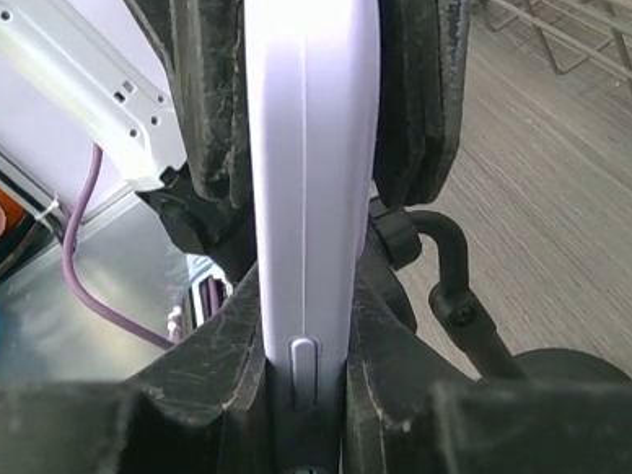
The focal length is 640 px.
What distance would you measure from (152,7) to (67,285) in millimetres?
718

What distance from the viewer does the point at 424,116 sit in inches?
3.28

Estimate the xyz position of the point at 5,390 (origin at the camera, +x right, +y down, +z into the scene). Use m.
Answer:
(-0.017, 0.008, 0.035)

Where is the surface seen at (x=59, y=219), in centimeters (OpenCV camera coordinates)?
(-33.0, -2.4, 82.2)

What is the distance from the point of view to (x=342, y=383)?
0.290 feet

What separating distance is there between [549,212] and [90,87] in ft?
1.09

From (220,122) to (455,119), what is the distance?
3.1 cm

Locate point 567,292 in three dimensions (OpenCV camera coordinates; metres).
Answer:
(0.161, 0.035, 0.408)

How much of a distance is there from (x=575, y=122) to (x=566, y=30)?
12.4cm

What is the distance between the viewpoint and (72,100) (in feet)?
1.43

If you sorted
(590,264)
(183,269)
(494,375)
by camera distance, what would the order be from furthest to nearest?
1. (183,269)
2. (590,264)
3. (494,375)

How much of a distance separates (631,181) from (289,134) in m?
0.43

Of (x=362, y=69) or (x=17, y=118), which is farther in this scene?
(x=17, y=118)

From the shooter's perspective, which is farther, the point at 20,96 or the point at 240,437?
the point at 20,96

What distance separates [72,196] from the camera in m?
0.83

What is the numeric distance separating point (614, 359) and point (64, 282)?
629 mm

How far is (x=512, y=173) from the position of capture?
496mm

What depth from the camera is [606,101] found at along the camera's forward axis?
48.9 centimetres

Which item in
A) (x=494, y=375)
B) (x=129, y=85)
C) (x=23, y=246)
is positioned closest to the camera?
(x=494, y=375)

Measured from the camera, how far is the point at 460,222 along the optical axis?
495 mm

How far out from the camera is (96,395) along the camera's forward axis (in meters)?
0.04

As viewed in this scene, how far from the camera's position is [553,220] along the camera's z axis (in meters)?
0.45
